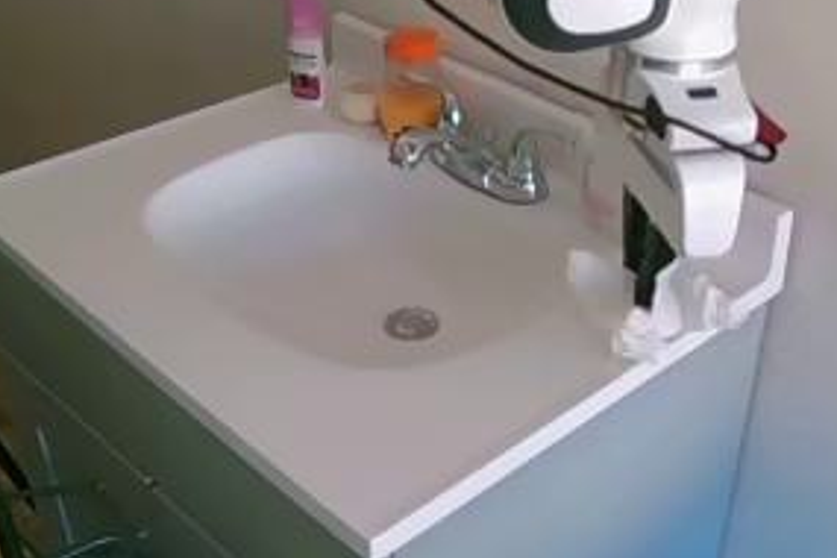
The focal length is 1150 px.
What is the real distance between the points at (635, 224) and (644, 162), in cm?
7.5
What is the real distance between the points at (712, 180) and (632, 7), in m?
0.125
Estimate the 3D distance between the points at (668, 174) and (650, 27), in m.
0.109
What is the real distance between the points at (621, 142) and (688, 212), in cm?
13.5
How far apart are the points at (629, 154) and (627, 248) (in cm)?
8.6
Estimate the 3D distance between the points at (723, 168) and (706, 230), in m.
0.043
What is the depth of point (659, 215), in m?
0.818
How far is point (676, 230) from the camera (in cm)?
78.6
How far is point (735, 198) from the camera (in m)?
0.773
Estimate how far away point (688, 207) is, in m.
0.766
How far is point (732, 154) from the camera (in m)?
0.767
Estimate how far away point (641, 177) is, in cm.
84.5
